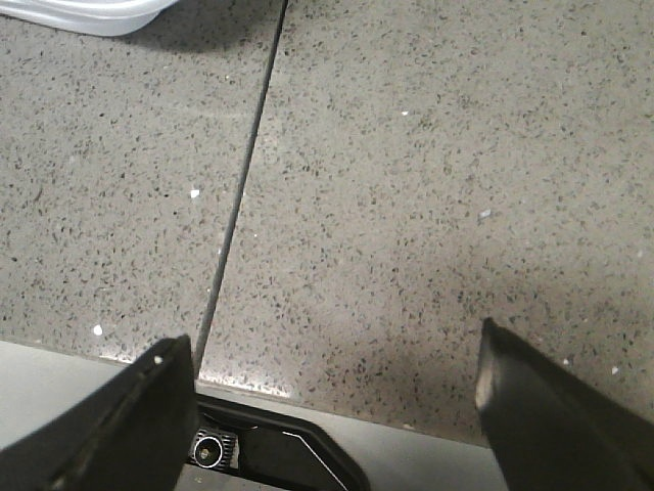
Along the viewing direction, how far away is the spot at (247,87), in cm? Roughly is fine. Estimated at 27 cm.
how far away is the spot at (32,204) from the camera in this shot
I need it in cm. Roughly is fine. Estimated at 26 cm.
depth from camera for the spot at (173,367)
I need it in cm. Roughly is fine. Estimated at 10 cm.
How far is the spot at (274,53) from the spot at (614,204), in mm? About 183 mm, straight-line.
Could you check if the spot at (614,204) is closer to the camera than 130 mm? Nope
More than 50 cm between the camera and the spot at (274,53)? Nope
